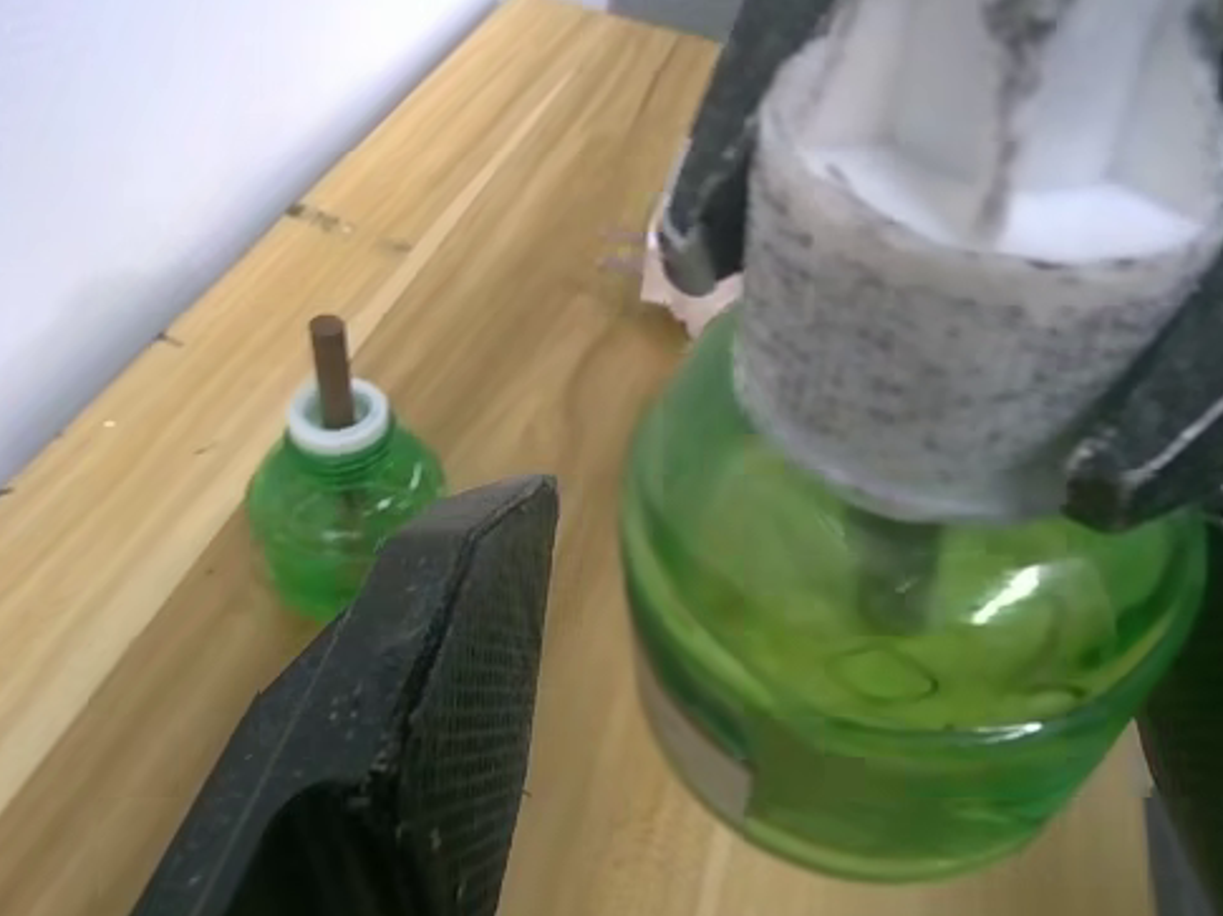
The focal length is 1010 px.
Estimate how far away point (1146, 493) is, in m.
0.06
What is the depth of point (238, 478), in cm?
26.6
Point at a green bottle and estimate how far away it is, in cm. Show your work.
Location: (909, 743)
Opposite edges: (620, 525), (1113, 740)
Size in the image = sqrt((1113 - 620)^2 + (740 - 525)^2) = 538 px
Real size: about 4.2 cm
Depth = focal length * real size / size in the image = 1010 * 4.2 / 538 = 7.9 cm
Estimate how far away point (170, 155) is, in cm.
29.6
